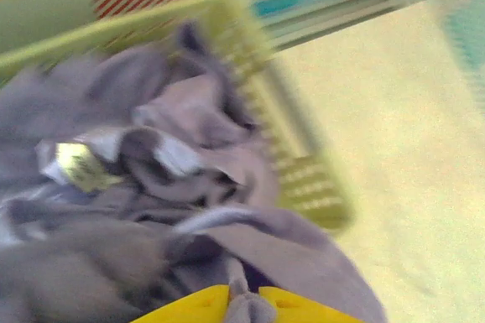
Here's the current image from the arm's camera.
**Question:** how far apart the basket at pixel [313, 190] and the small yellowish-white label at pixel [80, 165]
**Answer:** 18.3 centimeters.

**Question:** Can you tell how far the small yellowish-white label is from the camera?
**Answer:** 21.2 centimeters.

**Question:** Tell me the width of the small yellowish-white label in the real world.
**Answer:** 2.2 centimeters.

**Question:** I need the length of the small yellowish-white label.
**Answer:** 4.1 centimeters.

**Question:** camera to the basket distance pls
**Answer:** 28.6 centimeters.

